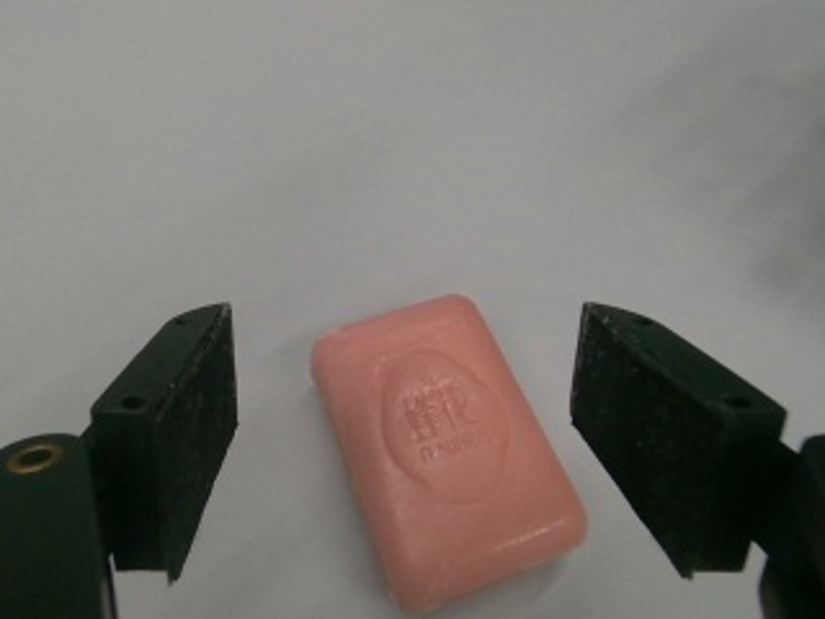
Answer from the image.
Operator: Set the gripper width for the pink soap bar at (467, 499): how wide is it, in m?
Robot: Around 0.050 m across.
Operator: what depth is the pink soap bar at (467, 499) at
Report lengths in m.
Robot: 0.138 m.
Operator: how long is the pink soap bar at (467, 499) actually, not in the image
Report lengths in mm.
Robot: Looks like 74 mm.
